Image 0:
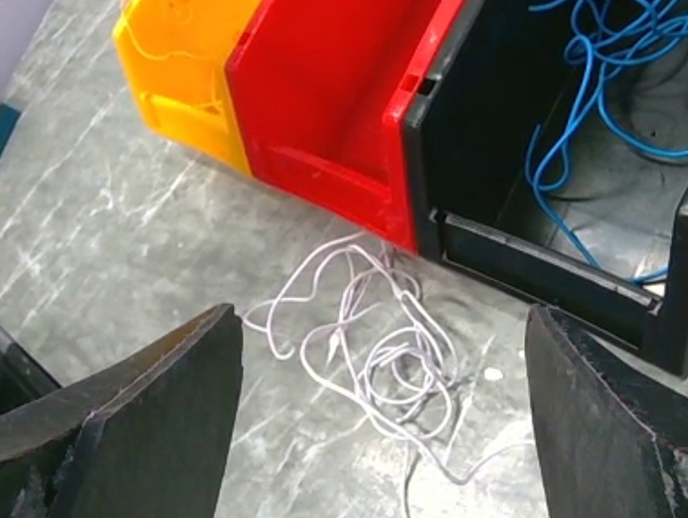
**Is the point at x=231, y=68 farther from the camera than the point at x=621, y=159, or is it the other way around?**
point at x=231, y=68

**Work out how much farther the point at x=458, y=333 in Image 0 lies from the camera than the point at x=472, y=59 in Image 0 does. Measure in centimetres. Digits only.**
4.6

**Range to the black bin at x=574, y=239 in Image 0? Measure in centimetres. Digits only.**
29.3

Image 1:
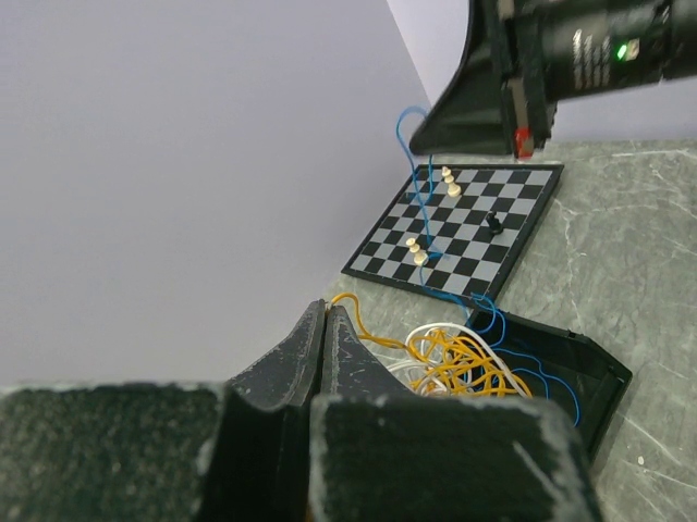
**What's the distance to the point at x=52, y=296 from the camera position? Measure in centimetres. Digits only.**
55.7

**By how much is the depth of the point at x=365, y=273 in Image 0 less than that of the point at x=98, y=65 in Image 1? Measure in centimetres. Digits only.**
18.1

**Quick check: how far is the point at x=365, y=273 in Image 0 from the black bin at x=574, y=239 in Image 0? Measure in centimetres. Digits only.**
10.9

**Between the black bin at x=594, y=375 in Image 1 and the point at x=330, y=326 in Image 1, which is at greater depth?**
black bin at x=594, y=375 in Image 1

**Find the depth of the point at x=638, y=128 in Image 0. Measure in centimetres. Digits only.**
29.3

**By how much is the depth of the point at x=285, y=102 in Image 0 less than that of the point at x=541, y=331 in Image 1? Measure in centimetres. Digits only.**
12.6

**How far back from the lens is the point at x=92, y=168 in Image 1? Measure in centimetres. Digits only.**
55.8

